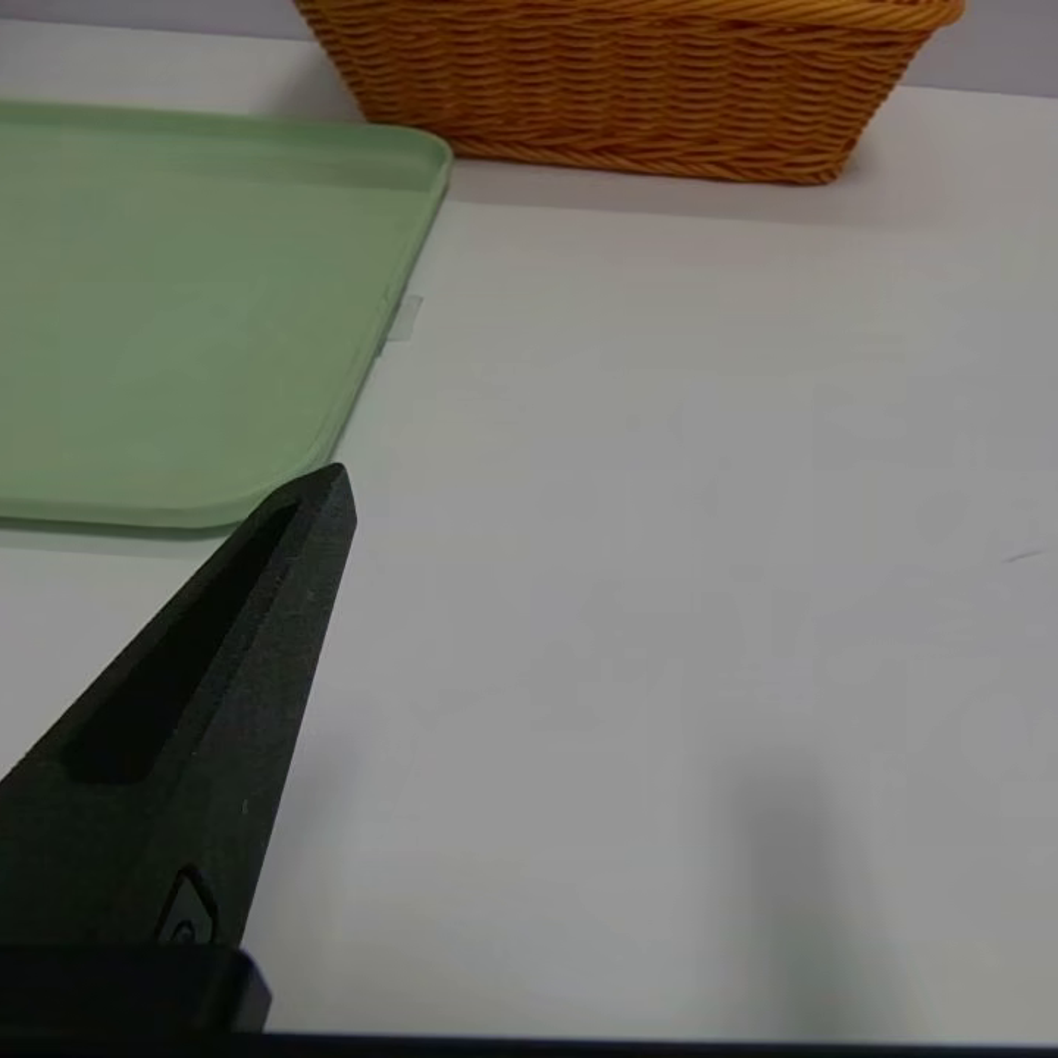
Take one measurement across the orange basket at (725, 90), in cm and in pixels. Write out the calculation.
Physical span ≈ 23.8 cm
Opposite edges: (351, 91), (888, 91)
Apparent span = 888 - 351 = 537 px
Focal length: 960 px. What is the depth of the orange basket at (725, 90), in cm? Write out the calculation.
Distance from the camera = focal length * physical span / apparent span = 960 * 23.8 / 537 = 42.5 cm
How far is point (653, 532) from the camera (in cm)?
27.1
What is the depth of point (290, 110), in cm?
48.6
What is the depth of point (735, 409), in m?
0.317
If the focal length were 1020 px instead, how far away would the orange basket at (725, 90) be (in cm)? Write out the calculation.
Distance from the camera = focal length * physical span / apparent span = 1020 * 23.8 / 537 = 45.2 cm
